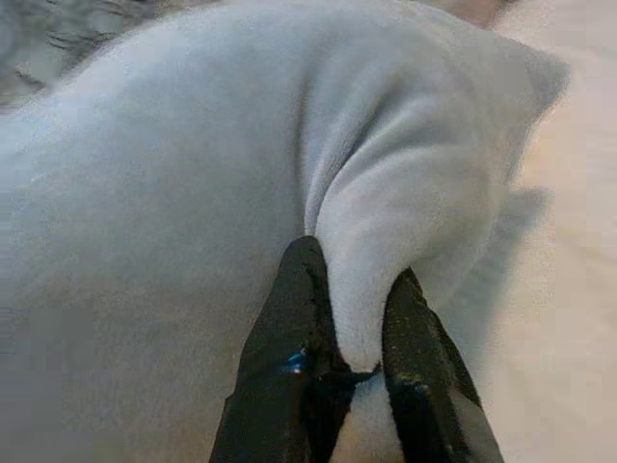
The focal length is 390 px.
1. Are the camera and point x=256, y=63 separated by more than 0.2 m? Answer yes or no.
no
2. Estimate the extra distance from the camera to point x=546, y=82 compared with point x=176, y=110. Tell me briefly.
0.127 m, approximately.
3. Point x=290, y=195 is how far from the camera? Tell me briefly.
0.109 m from the camera.
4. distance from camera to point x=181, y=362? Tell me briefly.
Roughly 0.085 m from the viewpoint.
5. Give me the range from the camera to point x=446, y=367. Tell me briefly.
0.061 m or so.
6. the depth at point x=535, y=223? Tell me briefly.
Looks like 0.336 m.
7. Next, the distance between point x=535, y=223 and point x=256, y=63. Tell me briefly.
The distance is about 0.308 m.
